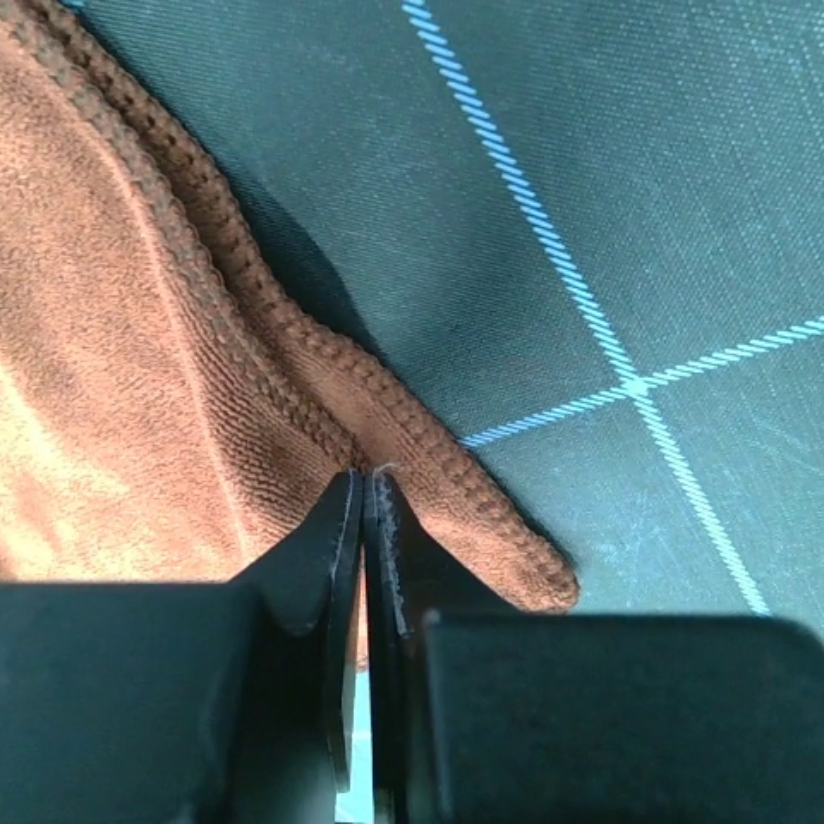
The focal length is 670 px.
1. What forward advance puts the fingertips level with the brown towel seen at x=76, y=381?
Approx. 2.6 cm
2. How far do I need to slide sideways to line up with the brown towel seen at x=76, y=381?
Left: 6.9 cm
